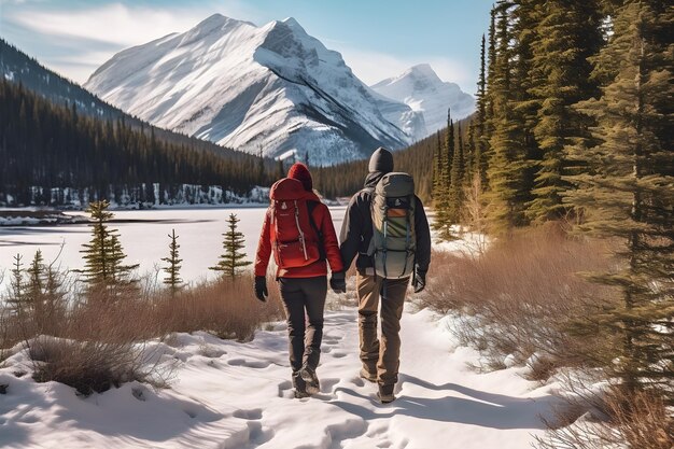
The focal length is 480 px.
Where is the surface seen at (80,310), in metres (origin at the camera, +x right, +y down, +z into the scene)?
(-2.94, 0.99, 5.45)

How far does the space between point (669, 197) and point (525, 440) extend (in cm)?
214

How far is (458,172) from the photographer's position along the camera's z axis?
115 ft

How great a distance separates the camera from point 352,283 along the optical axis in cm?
1445

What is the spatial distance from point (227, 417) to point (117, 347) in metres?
1.23

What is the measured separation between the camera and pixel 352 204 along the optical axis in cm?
513

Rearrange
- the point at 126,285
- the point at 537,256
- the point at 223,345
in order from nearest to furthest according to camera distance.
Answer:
the point at 223,345 → the point at 537,256 → the point at 126,285

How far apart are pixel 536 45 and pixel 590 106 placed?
1572 cm

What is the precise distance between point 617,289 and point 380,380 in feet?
7.79

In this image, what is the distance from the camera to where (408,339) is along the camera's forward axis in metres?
7.30

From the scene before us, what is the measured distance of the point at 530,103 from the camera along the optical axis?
648 inches

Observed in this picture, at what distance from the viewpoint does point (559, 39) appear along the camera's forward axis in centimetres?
1450

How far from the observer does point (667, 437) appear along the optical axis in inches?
112

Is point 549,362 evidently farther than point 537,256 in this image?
No

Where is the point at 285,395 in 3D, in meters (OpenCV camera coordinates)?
(-0.54, 1.80, 5.02)

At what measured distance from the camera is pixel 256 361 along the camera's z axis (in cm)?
623

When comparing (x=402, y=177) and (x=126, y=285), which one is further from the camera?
(x=126, y=285)

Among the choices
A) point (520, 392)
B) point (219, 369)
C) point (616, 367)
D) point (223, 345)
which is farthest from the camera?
point (223, 345)

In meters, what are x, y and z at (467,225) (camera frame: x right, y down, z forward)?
(7.66, 0.06, 27.88)

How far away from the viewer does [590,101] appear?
13.6 ft

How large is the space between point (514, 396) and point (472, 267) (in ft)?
18.6

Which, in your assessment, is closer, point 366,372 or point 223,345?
point 366,372

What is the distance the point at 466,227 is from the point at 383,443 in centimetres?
2725
